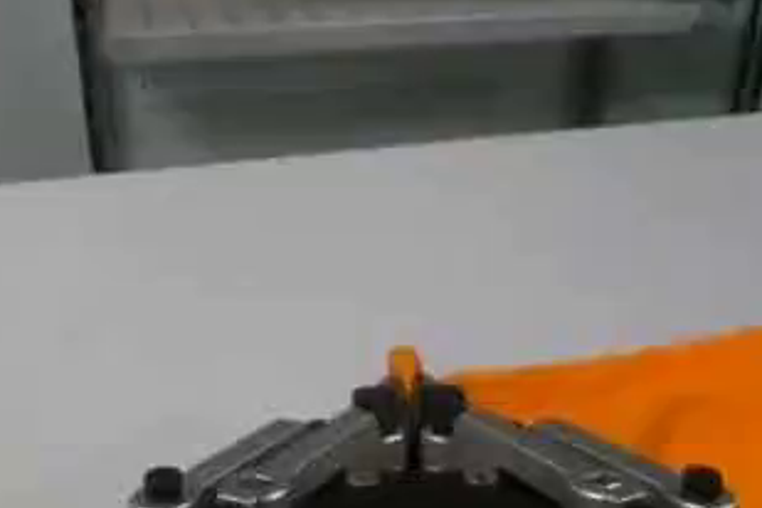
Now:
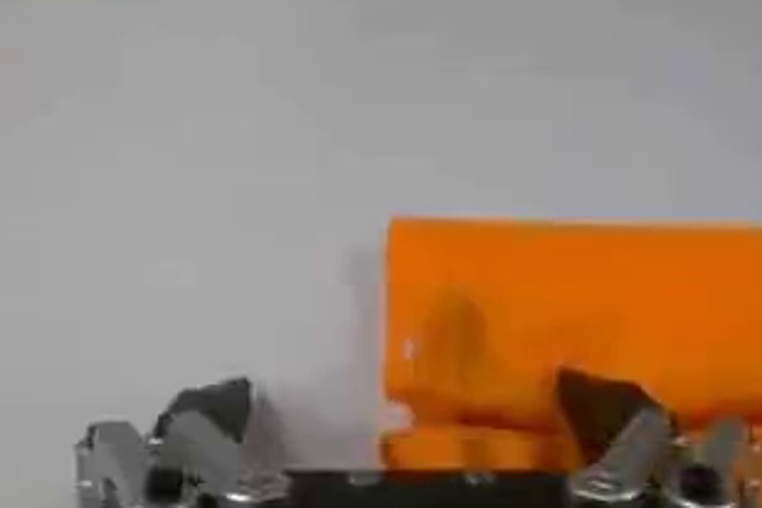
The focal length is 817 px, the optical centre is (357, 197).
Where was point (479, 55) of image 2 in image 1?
[350, 312]
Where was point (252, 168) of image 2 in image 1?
out of view
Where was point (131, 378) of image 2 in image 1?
out of view
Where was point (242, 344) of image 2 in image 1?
out of view
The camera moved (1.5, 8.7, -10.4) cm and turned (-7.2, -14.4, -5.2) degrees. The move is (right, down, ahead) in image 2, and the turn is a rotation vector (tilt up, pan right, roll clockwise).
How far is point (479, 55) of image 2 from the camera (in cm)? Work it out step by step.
Match in image 1: (350, 312)
Lens distortion: small
Without the rotation = (350, 312) rotated by (7.2, 14.4, 5.2) degrees = (552, 218)
Shift in y = 218 − 55 = 163 px
Pixels from centre = 218 − 197 = 21 px
Depth = (focal length × move down − pixels from centre × move ahead) ÷ shift = (817 × 8.7 − 21 × (-10.4)) ÷ 163 = (7107.9 − (-218.4)) ÷ 163 = 7326.3 ÷ 163 = 44.9 cm
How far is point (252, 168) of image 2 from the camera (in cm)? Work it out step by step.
Match in image 1: out of view, so can't triangulate
Estimated depth ≈ 34.7 cm
